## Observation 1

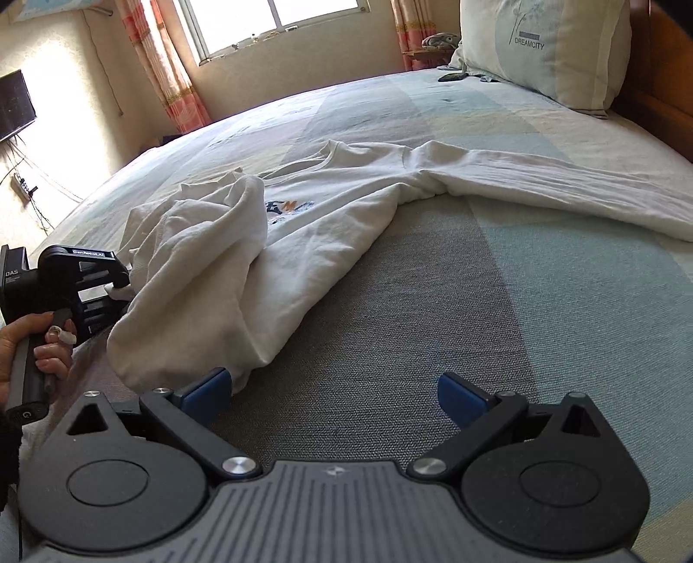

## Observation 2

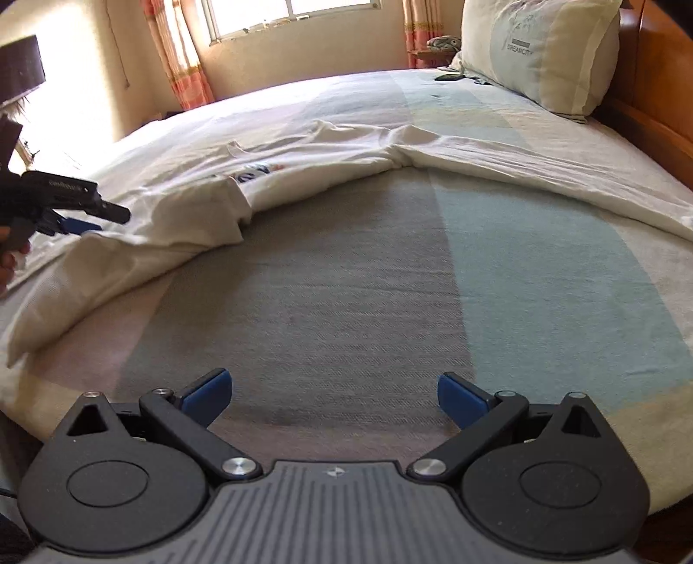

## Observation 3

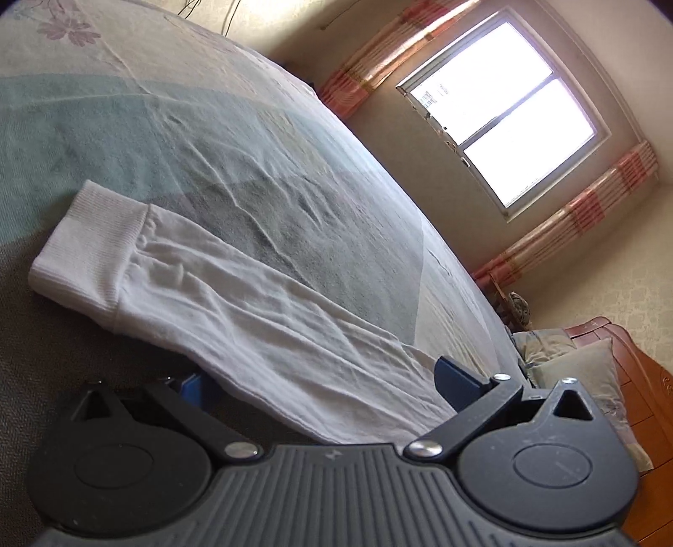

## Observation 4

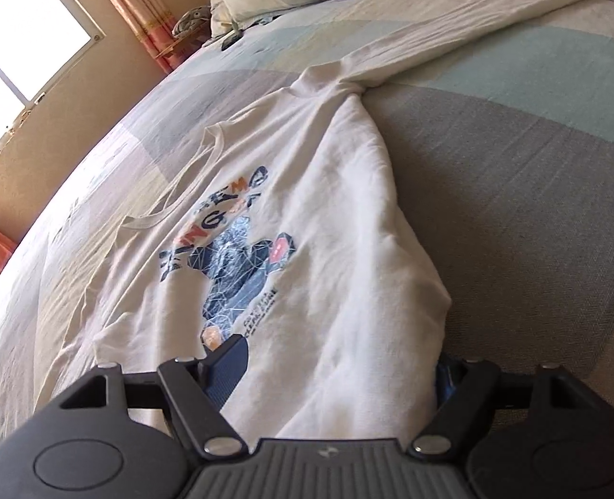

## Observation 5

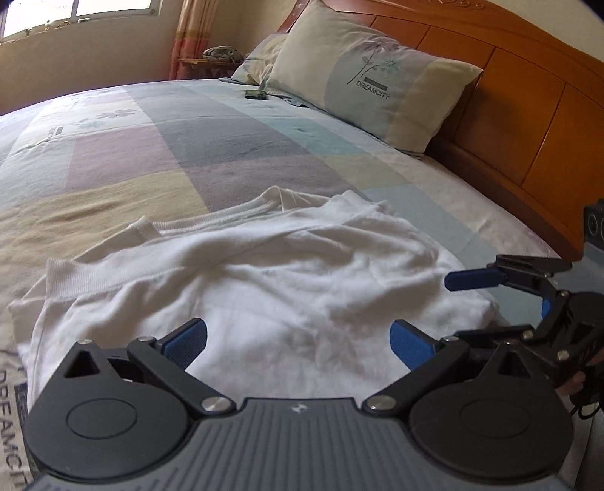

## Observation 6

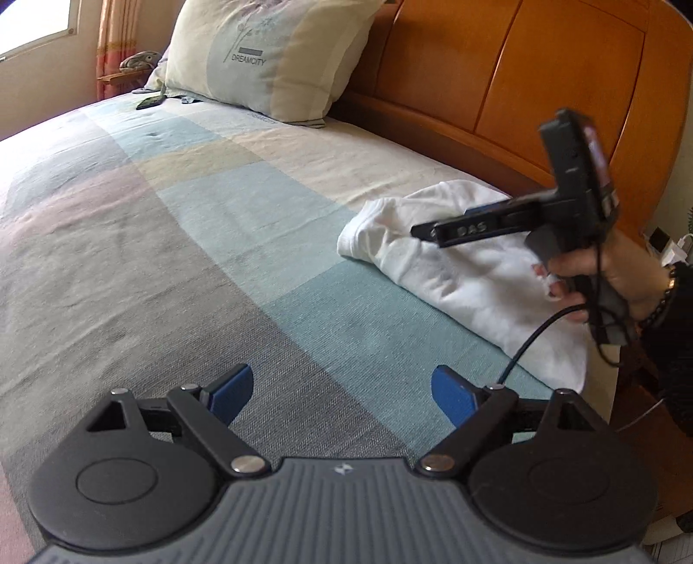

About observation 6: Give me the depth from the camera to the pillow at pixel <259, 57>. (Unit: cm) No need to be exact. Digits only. 53
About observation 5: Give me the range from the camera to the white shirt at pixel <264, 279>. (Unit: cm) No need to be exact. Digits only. 23
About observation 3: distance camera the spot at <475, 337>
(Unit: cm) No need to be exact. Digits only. 64
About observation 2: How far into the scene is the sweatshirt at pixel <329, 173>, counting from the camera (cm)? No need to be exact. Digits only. 31
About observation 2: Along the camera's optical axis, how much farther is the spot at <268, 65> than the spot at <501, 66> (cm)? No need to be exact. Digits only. 143
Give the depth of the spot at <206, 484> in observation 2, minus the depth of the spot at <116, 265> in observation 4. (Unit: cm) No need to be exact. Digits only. -35
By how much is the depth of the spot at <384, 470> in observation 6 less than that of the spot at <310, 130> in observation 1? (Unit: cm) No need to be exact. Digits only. 53
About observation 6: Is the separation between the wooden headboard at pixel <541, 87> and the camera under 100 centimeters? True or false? True.
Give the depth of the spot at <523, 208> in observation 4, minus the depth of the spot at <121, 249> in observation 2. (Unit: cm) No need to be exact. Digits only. -8
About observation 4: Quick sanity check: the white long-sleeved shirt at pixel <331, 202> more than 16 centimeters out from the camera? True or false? True.
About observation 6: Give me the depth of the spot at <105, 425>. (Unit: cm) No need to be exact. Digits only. 7
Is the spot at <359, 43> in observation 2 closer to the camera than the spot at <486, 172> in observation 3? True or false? True.
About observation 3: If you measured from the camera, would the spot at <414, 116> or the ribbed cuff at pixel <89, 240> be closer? ribbed cuff at pixel <89, 240>
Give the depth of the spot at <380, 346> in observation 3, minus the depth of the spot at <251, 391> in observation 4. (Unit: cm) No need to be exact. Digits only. 7
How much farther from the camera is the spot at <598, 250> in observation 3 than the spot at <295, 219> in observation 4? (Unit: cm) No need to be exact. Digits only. 169
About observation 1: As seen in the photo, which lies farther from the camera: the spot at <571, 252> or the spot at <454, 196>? spot at <454, 196>
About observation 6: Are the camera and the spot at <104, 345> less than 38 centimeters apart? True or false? True.
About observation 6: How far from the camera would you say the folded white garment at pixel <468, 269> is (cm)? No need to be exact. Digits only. 27
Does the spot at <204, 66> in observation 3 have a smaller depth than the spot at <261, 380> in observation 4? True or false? False.
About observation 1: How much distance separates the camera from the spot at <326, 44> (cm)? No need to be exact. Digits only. 185
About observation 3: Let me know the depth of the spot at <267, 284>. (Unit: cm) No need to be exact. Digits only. 20
